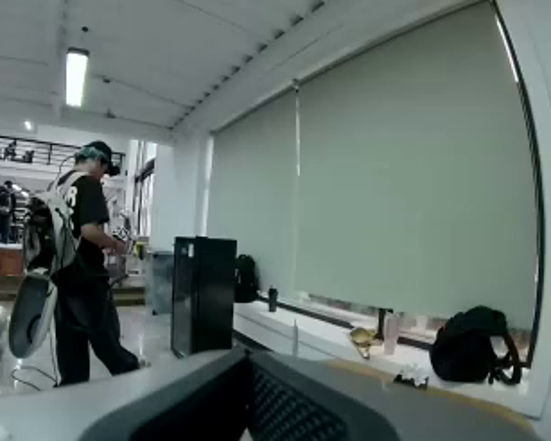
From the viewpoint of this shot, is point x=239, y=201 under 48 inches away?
no
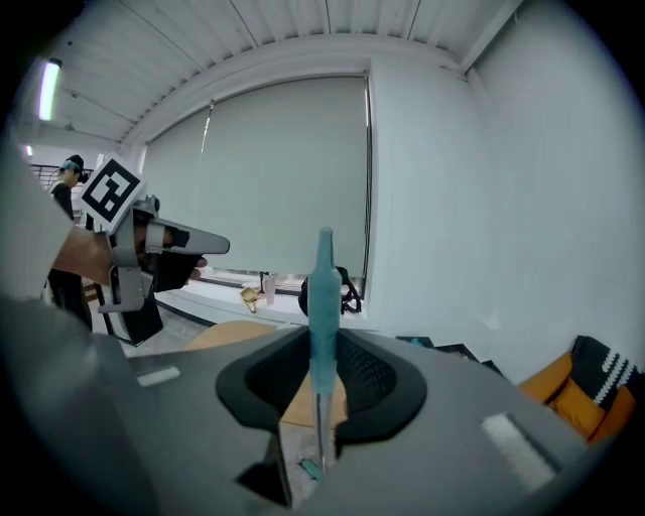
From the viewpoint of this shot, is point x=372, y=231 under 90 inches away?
yes
